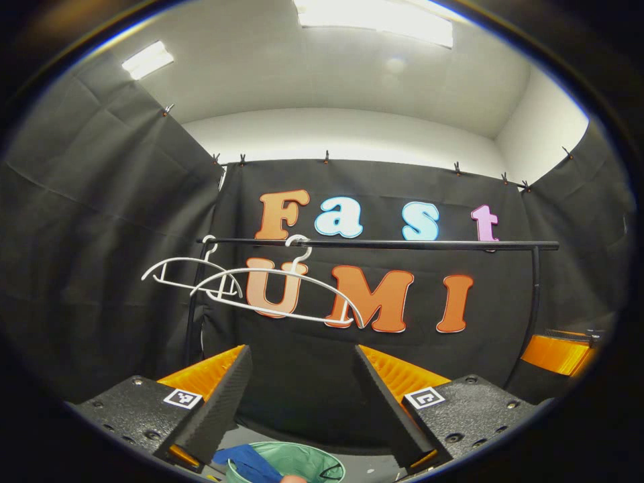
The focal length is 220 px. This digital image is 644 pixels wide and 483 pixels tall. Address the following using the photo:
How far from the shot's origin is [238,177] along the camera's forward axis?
48.81 inches

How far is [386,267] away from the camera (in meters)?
0.854

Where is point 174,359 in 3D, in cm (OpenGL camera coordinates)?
(-73.7, -68.4, -73.6)

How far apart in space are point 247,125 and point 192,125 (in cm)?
100.8

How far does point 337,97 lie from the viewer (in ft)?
6.339

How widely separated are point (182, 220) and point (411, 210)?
3.708 feet

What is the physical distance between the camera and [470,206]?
2.776 feet

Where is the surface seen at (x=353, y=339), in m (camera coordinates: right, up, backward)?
(0.138, -0.459, -0.796)

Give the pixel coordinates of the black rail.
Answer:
[414,245]

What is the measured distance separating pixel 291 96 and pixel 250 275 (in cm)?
229.8

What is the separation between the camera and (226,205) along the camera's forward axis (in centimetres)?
117.5

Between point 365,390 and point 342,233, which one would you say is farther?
point 342,233

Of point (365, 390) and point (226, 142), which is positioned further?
point (226, 142)

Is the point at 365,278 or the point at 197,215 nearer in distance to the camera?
the point at 365,278

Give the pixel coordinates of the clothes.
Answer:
(247,463)

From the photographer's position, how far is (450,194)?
913 millimetres

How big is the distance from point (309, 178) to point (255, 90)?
183.1cm

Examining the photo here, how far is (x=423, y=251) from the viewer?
2.778ft

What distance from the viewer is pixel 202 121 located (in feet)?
7.401

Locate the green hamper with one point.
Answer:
[306, 459]
